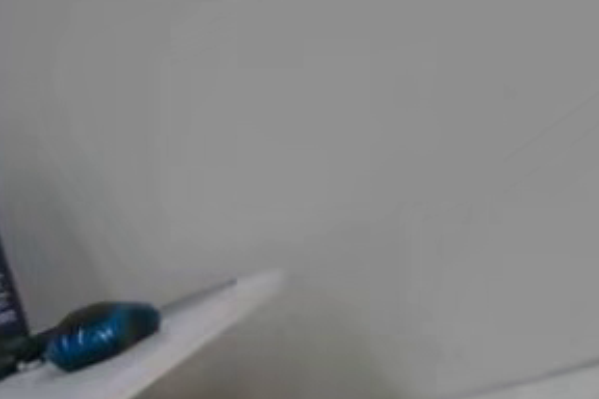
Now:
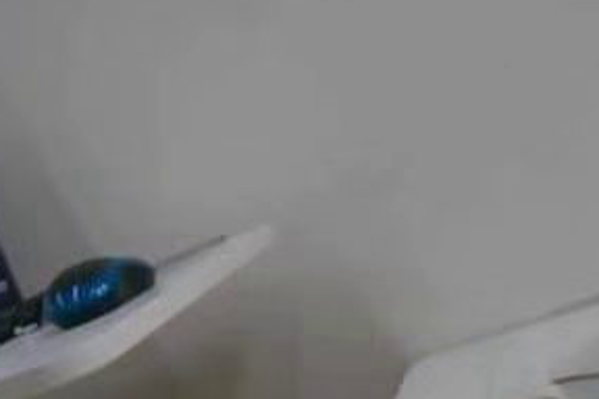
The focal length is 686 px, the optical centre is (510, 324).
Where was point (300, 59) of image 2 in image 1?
[320, 110]
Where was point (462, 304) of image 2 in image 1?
[465, 357]
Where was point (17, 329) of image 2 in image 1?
[21, 364]
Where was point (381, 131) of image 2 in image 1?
[395, 184]
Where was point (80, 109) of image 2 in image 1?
[101, 145]
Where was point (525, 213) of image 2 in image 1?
[532, 271]
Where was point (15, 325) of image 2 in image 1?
[19, 359]
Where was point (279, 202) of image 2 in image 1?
[290, 247]
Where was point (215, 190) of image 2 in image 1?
[227, 231]
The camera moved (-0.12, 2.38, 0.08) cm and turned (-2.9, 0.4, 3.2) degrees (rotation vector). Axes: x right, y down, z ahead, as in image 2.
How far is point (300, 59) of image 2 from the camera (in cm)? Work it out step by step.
Match in image 1: (320, 110)
Lens distortion: small
Corrected for the turn = (320, 110) rotated by (2.9, -0.4, -3.2) degrees = (299, 82)
Disparity in y = 82 - 59 = 23 px
Pixels from centre = 82 - 324 = -242 px
Depth = (focal length · move down - pixels from centre · move ahead) / disparity = (686 · 2.38 - (-242) · 0.08) / 23 = (1632.68 - (-19.36)) / 23 = 1652.04 / 23 = 71.8 cm
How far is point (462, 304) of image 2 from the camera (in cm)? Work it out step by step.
Match in image 1: (465, 357)
Lens distortion: small
Corrected for the turn = (465, 357) rotated by (2.9, -0.4, -3.2) degrees = (461, 325)
Disparity in y = 325 - 304 = 21 px
Pixels from centre = 325 - 324 = 1 px
Depth = (focal length · move down - pixels from centre · move ahead) / disparity = (686 · 2.38 - 1 · 0.08) / 21 = (1632.68 - 0.08) / 21 = 1632.6 / 21 = 77.7 cm
